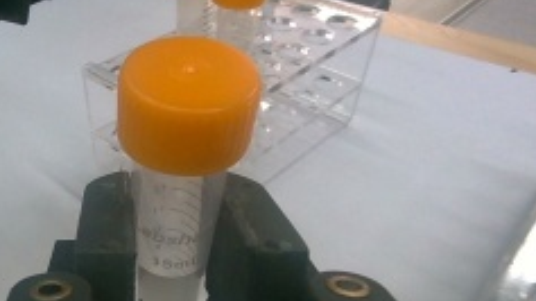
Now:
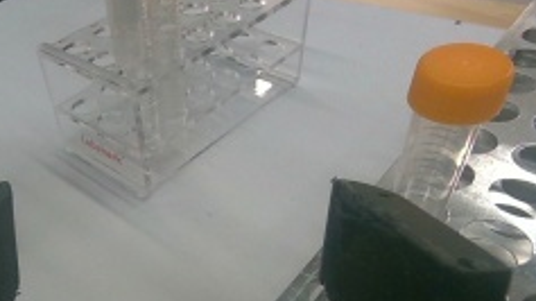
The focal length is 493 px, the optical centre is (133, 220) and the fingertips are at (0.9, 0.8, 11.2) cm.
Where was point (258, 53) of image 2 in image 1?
[314, 89]
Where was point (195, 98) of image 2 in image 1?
[252, 135]
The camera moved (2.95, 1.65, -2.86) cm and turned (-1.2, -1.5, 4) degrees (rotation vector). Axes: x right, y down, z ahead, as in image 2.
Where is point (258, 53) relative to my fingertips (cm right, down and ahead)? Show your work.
Same point in image 1: (314, 89)
Lens distortion: small
Corrected for the turn = (314, 89) rotated by (1.2, 1.5, -4) degrees = (320, 64)
Shift in x = 320 − 258 = 62 px
Pixels from centre = 320 − 133 = 187 px
Depth = (focal length × move right − pixels from centre × move ahead) ÷ shift = (493 × 2.95 − 187 × (-2.86)) ÷ 62 = (1454.35 − (-534.82)) ÷ 62 = 1989.17 ÷ 62 = 32.1 cm
Right of the camera = (x − centre x) × depth ÷ focal length = (258 − 133) × 32.1 ÷ 493 = 8.1 cm
Down from the camera = (y − centre y) × depth ÷ focal length = (53 − 220) × 32.1 ÷ 493 = -10.9 cm
Offset = (right, down, depth) − fingertips = (8.1, -10.9, 32.1) − (0.9, 0.8, 11.2) = (7.2, -11.7, 20.9) cm
Would closing now pinch that exact spot? no
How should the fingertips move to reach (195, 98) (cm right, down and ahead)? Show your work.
Same point in image 1: (252, 135)
Lens distortion: small
Corrected for the turn = (252, 135) rotated by (1.2, 1.5, -4) degrees = (260, 115)
Shift in x = 260 − 195 = 65 px
Pixels from centre = 260 − 133 = 127 px
Depth = (focal length × move right − pixels from centre × move ahead) ÷ shift = (493 × 2.95 − 127 × (-2.86)) ÷ 65 = (1454.35 − (-363.22)) ÷ 65 = 1817.57 ÷ 65 = 28.0 cm
Right of the camera = (x − centre x) × depth ÷ focal length = (195 − 133) × 28.0 ÷ 493 = 3.5 cm
Down from the camera = (y − centre y) × depth ÷ focal length = (98 − 220) × 28.0 ÷ 493 = -6.9 cm
Offset = (right, down, depth) − fingertips = (3.5, -6.9, 28.0) − (0.9, 0.8, 11.2) = (2.6, -7.7, 16.8) cm
Would closing now pinch that exact spot? no
